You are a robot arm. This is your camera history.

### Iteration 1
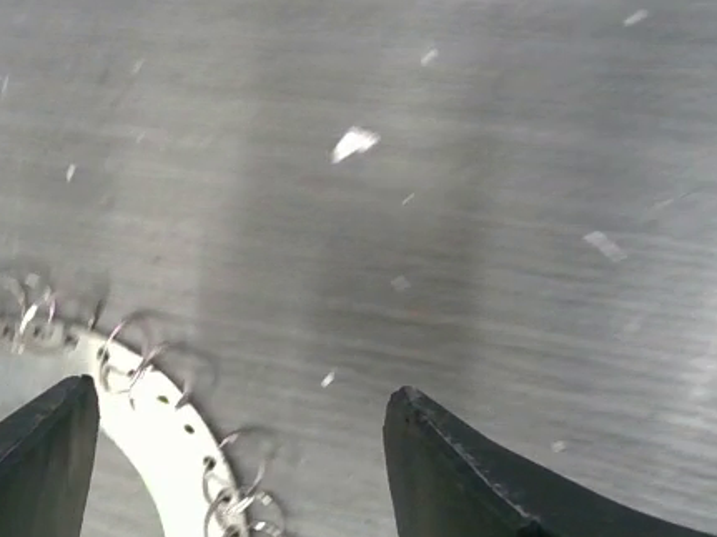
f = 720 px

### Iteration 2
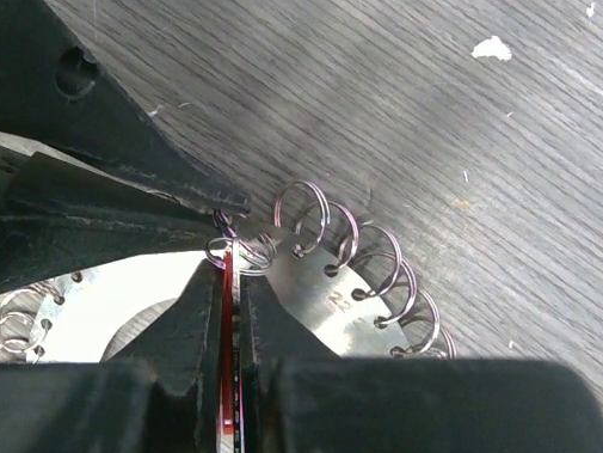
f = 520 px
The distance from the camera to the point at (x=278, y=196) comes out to 16.7cm.
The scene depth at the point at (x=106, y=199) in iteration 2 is 10.5cm.
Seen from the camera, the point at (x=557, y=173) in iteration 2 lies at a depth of 16.2cm.
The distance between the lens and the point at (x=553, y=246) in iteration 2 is 16.7cm.
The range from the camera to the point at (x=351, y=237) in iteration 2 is 16.9cm.
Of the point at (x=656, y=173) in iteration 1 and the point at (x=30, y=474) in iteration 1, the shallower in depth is the point at (x=30, y=474) in iteration 1.
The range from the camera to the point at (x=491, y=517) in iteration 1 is 8.5cm.
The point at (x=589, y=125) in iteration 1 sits 17.6cm from the camera.
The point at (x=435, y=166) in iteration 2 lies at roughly 16.3cm from the camera.
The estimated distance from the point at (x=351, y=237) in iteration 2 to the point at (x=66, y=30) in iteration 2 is 11.3cm.
